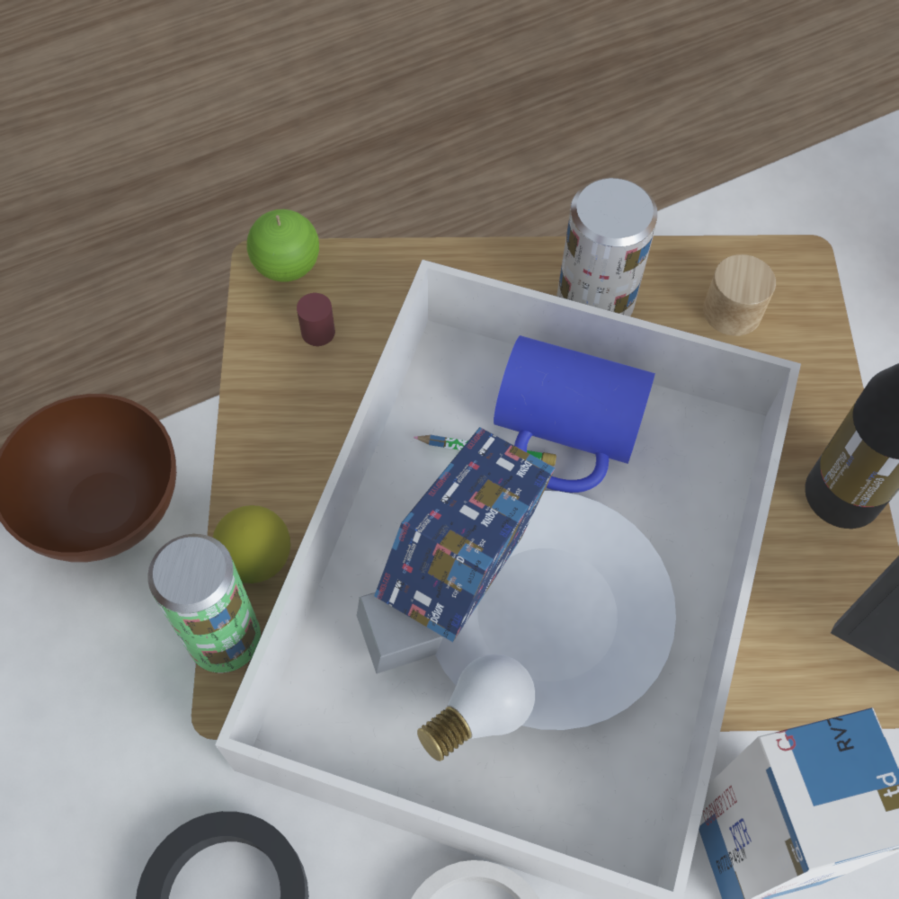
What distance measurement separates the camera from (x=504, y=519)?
2.384 feet

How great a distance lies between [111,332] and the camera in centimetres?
172.9

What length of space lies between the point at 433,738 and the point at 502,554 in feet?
0.413

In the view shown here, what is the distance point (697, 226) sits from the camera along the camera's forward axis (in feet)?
3.296

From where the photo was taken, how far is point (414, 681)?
806 millimetres

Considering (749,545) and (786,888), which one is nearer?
(786,888)

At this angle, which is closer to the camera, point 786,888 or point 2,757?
point 786,888

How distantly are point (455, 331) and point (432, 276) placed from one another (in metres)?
0.067

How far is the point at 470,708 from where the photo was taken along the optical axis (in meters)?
0.728

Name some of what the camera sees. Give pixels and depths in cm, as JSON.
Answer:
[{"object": "can", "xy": [205, 601], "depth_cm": 69.5}, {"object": "bowl", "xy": [86, 477], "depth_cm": 87.8}]

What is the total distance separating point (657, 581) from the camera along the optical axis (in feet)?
2.699

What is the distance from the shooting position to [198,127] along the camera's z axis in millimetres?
1925

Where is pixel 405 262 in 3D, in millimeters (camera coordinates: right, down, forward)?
(-38, -163, 982)

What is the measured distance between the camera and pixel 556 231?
1828mm

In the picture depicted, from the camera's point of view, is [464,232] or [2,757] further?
[464,232]

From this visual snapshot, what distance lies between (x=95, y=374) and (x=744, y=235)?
41.48 inches

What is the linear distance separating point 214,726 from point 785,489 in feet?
1.527

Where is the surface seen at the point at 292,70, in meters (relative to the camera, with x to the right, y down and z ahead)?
(-0.275, -0.665, 1.989)
